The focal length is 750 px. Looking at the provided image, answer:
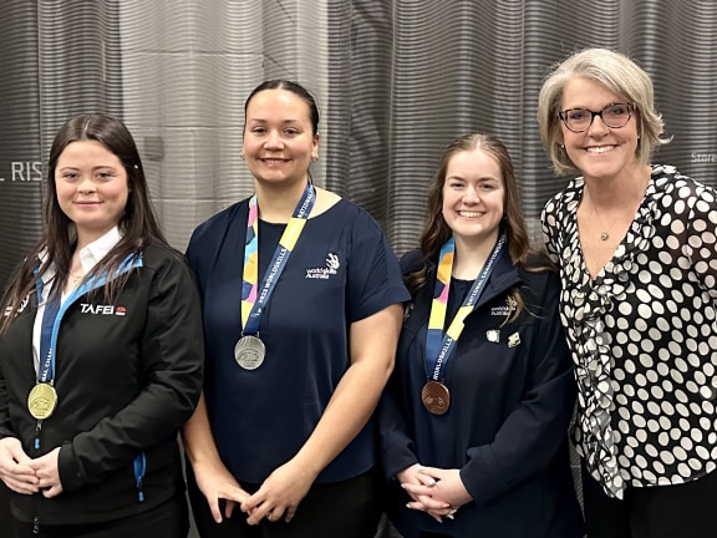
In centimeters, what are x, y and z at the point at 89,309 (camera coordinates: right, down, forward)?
(-57, 9, 158)

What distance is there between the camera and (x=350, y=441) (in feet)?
5.45

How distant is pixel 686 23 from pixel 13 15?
6.47ft

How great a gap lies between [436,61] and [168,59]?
772 millimetres

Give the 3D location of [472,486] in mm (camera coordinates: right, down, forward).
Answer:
(241, 460, 1590)

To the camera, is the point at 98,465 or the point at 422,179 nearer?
the point at 98,465

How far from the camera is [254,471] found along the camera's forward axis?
1653 mm

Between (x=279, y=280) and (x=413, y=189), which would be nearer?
(x=279, y=280)

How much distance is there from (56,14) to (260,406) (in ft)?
4.44

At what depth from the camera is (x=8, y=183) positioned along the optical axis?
2.24 meters

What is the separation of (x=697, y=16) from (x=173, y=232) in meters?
1.65

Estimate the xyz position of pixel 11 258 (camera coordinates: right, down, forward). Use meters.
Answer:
(-1.05, -0.03, 2.26)

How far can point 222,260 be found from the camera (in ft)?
5.71

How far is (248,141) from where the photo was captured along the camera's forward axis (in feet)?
5.58

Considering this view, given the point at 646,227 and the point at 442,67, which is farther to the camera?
the point at 442,67

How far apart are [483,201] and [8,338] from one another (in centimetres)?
110

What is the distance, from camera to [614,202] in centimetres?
161

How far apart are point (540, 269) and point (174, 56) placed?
3.97ft

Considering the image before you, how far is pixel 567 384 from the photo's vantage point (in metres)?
1.66

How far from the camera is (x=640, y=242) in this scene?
1.51 metres

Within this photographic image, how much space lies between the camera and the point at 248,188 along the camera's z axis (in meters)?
2.18
